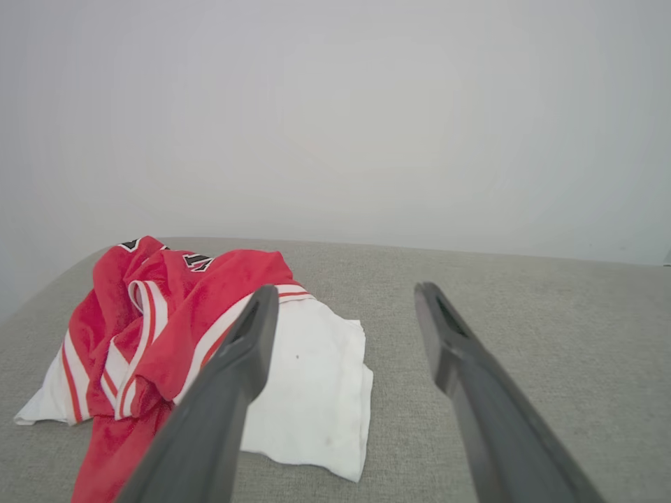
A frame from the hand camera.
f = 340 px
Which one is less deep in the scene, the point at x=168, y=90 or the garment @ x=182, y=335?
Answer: The garment @ x=182, y=335
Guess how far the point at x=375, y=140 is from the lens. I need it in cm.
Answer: 56.9 centimeters
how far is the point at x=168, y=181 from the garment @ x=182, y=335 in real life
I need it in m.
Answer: 0.464 meters
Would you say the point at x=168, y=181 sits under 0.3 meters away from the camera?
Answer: No
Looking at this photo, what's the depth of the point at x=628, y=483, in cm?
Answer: 20.8 centimeters
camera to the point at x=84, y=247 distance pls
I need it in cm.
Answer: 67.9 centimeters
